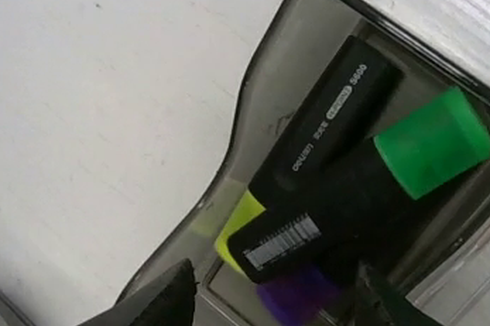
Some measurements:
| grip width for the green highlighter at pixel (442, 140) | 2.7 cm |
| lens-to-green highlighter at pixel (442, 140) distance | 17.2 cm |
